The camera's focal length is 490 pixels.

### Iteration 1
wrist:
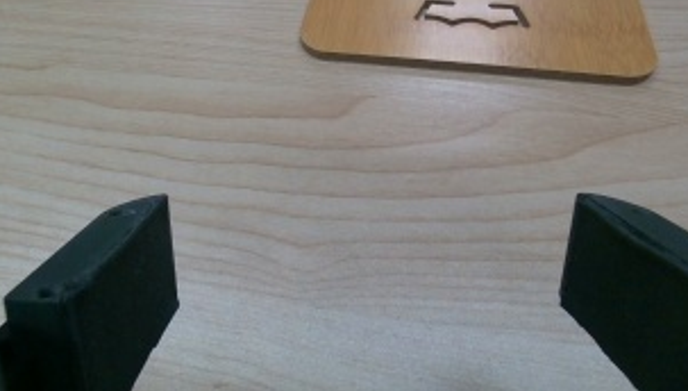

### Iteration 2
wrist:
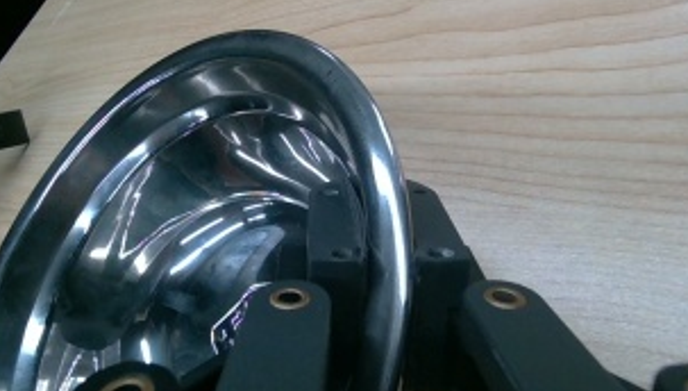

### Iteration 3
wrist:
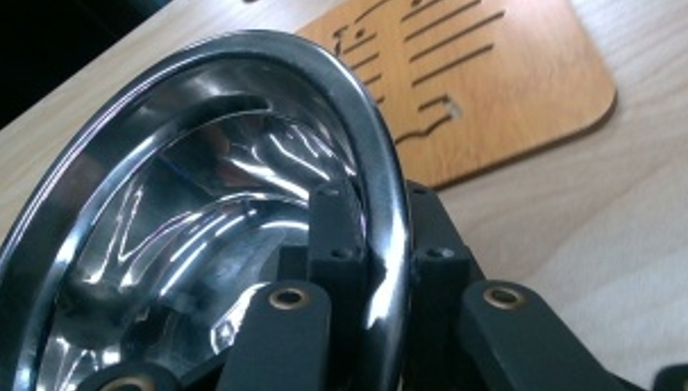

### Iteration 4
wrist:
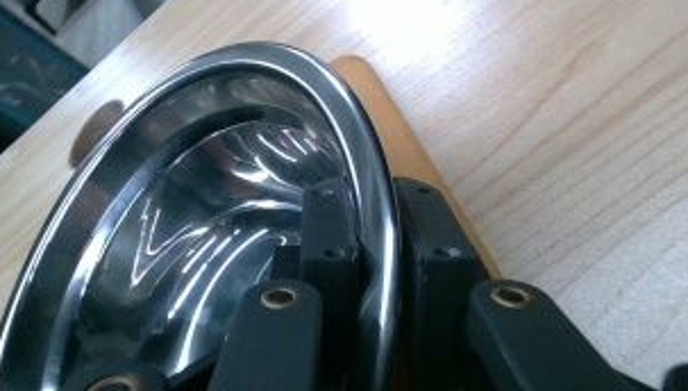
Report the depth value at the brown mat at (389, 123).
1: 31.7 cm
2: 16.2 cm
2: 16.2 cm
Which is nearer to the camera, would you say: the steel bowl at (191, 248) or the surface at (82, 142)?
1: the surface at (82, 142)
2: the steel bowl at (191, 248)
2: the steel bowl at (191, 248)
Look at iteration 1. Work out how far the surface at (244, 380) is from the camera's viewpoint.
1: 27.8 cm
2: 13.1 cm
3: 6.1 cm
2: 13.1 cm
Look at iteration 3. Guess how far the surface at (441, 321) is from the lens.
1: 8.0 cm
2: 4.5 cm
1: 8.0 cm
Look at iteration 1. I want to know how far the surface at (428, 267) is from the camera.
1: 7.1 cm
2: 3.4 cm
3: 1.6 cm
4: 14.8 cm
4: 14.8 cm
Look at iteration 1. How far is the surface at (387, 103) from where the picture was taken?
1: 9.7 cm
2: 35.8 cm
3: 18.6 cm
3: 18.6 cm
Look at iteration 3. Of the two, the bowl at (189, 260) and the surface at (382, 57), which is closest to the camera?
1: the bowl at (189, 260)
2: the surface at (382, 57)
1: the bowl at (189, 260)
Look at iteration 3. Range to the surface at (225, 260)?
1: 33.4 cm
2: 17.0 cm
2: 17.0 cm
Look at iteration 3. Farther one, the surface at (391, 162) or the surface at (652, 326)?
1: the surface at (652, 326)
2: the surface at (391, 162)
1: the surface at (652, 326)
